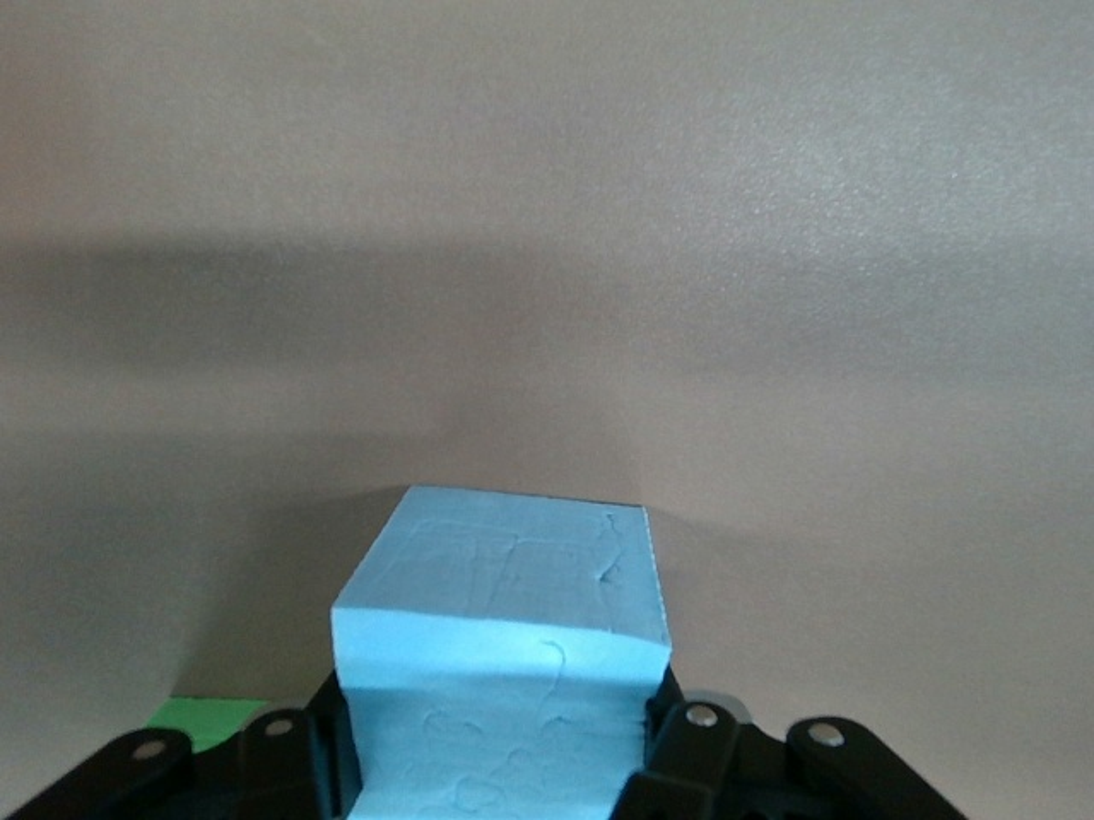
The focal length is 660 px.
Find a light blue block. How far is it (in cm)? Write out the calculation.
Location: (503, 648)
Endpoints: (335, 653), (669, 653)
Size in the image = 669 - 335 = 334 px
Actual size ≈ 5.9 cm
Depth = focal length * actual size / size in the image = 660 * 5.9 / 334 = 11.7 cm
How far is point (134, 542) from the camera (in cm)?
17.5
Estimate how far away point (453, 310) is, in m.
0.16
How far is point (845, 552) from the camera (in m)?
0.17
